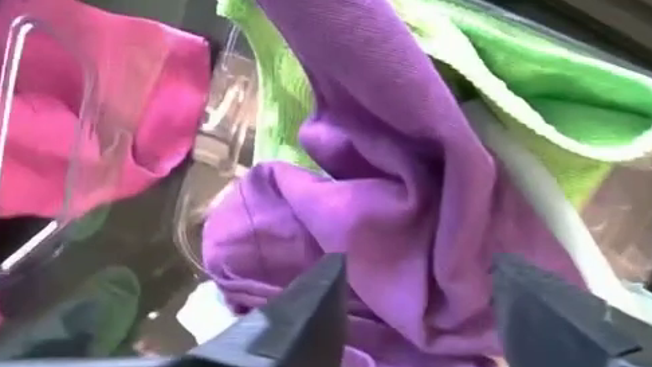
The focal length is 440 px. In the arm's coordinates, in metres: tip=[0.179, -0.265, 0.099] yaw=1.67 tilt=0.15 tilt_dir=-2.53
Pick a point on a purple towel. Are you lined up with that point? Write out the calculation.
Purple towel: pixel (388, 221)
Going straight down, the gripper lands at: (422, 241)
Gap right in the image ≈ -0.010 m
Gap up in the image ≈ 0.007 m
Image right, in the arm's axes = (cos(yaw), sin(yaw)) = (cos(1.67), sin(1.67)) = (-0.099, 0.995)
Image up, in the arm's axes = (-sin(yaw), cos(yaw)) = (-0.995, -0.099)
Move = gap right * image right + gap up * image up = -0.010 * (-0.099, 0.995) + 0.007 * (-0.995, -0.099) = (-0.006, -0.011) m
New position = tip + move = (0.179, -0.265) + (-0.006, -0.011) = (0.173, -0.276) m
Length of the move = sqrt((-0.006)^2 + (-0.011)^2) = 0.013 m
Lined up (within 0.02 m)? 0.013 < 0.02, so yes
